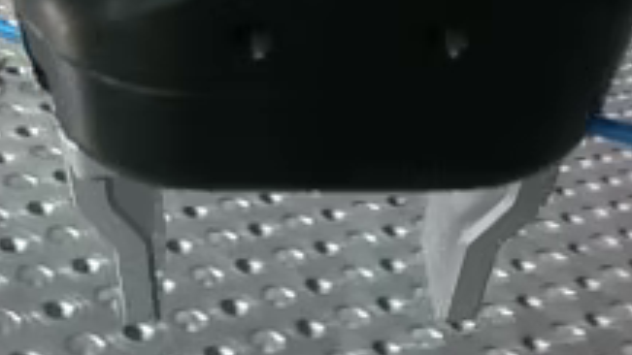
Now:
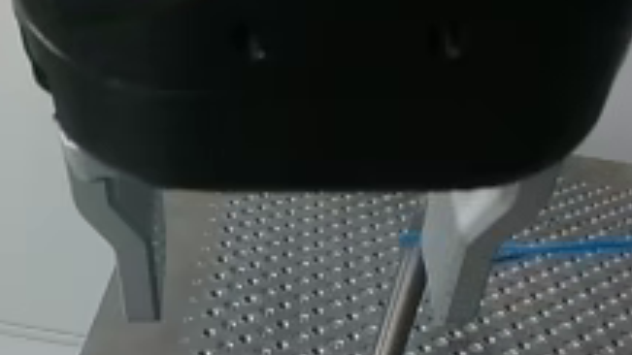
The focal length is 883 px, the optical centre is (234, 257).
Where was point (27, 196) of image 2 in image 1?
out of view
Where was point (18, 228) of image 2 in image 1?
out of view
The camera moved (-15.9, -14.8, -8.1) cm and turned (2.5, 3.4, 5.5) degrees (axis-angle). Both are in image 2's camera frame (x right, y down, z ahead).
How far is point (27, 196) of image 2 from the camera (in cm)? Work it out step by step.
Match in image 1: out of view, so can't triangulate
Estimated depth ≈ 137.8 cm
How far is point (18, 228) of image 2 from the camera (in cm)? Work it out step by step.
Match in image 1: out of view, so can't triangulate
Estimated depth ≈ 140.9 cm
